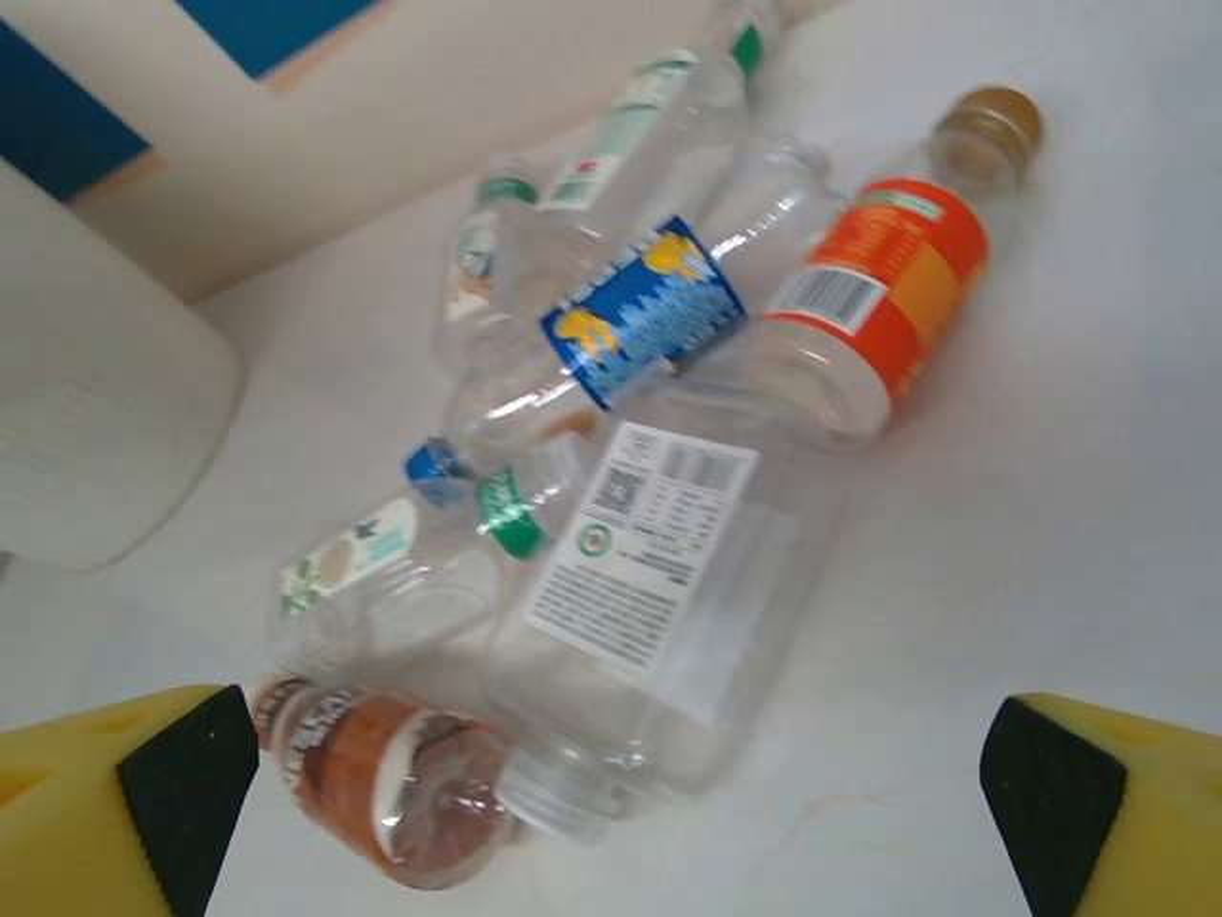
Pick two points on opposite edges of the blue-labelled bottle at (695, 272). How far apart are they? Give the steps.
Physical size ≈ 20.5 cm
Endpoints: (455, 456), (826, 173)
Size in pixels = √((826 - 455)² + (456 - 173)²) = 467 px
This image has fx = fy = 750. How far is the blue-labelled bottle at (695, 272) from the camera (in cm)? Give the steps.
Depth = focal length × physical size / size in pixels = 750 × 20.5 / 467 = 32.9 cm
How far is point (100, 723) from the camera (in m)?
0.080
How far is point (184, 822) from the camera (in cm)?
8.2
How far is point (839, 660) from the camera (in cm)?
25.7
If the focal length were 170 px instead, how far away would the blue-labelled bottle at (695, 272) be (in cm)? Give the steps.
Depth = focal length × physical size / size in pixels = 170 × 20.5 / 467 = 7.5 cm
